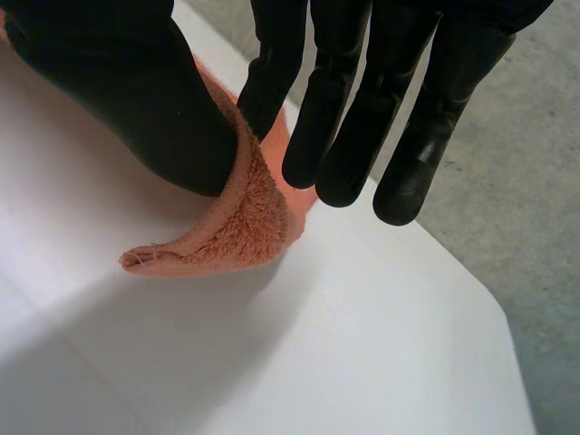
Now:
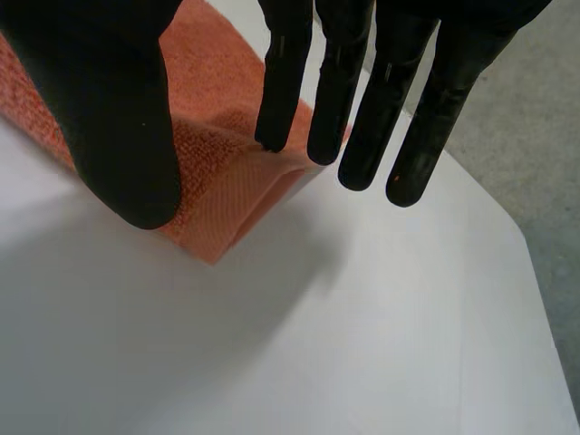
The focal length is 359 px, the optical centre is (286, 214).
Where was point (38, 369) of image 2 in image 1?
out of view
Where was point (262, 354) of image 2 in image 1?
out of view
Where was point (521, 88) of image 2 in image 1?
[494, 179]
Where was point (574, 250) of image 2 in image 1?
[554, 328]
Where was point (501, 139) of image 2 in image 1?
[479, 223]
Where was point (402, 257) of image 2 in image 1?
[387, 400]
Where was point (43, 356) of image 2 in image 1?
out of view
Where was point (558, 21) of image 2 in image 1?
[521, 124]
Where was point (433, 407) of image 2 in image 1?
out of view
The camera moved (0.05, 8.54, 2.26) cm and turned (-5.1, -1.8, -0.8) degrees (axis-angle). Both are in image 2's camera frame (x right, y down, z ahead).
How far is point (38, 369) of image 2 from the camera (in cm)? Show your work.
Same point in image 1: out of view, so can't triangulate
Depth by eye: about 9.6 cm
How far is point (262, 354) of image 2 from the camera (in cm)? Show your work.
Same point in image 1: out of view, so can't triangulate
Depth by eye: about 14.1 cm
